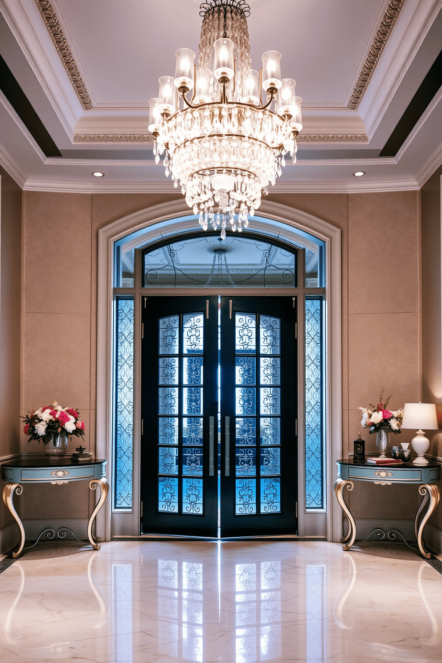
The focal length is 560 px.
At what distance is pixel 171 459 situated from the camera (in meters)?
5.78

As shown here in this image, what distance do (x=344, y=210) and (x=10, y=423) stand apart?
3971 mm

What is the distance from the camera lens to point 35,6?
138 inches

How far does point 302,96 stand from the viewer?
4.67 m

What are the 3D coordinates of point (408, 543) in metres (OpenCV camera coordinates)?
(1.83, 2.07, 5.42)

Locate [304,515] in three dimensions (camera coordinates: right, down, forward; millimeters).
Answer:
(849, 1882, 5672)

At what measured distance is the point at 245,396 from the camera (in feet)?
19.0

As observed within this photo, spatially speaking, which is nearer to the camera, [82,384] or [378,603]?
[378,603]

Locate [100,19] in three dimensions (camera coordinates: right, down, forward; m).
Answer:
(-0.81, -2.09, 3.72)

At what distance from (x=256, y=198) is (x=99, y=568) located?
327cm

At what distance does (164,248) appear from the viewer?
6.13m

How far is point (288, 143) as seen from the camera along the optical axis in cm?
338

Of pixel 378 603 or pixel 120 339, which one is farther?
pixel 120 339

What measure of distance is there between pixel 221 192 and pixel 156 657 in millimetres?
2714

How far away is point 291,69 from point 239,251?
2205mm

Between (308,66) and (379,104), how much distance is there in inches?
26.1

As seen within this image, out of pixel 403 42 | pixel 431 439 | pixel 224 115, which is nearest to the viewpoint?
pixel 224 115

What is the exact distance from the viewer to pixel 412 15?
11.4ft

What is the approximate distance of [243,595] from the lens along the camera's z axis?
4.04 meters

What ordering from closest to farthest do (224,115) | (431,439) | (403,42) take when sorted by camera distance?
(224,115)
(403,42)
(431,439)

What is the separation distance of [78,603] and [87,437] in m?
1.98

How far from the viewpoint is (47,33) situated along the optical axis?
3.78m

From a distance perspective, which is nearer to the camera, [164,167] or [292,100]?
[292,100]
